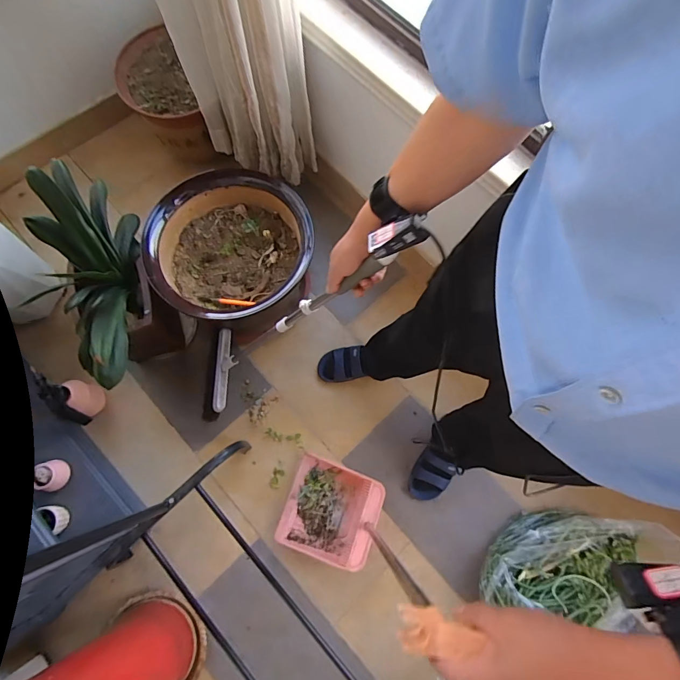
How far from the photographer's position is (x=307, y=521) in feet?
3.447

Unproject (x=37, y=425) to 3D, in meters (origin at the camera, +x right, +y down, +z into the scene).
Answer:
(-0.782, 0.221, 1.005)

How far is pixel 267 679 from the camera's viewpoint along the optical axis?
37.55 inches

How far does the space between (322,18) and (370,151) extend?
14.27 inches

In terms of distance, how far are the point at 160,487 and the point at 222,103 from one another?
109.5 centimetres

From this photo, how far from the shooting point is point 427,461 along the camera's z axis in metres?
1.101

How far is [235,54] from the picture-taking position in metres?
0.919

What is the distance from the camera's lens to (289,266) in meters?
1.108

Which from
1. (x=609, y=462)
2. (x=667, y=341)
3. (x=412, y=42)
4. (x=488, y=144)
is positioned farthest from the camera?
(x=412, y=42)

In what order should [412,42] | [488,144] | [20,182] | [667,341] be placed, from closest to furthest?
[667,341] → [488,144] → [412,42] → [20,182]

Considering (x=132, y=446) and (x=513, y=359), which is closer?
(x=513, y=359)

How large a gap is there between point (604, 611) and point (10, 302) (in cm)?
174.9

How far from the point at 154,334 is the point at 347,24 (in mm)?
949

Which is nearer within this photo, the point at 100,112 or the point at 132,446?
the point at 132,446

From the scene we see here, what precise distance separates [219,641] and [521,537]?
824 mm

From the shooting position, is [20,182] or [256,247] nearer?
[256,247]

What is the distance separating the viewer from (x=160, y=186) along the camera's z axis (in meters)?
1.372

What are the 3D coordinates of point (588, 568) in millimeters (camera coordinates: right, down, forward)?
(634, 583, 990)

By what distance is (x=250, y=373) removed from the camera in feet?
3.923

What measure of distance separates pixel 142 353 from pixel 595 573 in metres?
1.357

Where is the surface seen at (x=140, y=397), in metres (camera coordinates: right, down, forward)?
(-0.599, 0.173, 1.164)

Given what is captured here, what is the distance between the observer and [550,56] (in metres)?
0.186

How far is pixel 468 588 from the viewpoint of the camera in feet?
3.338
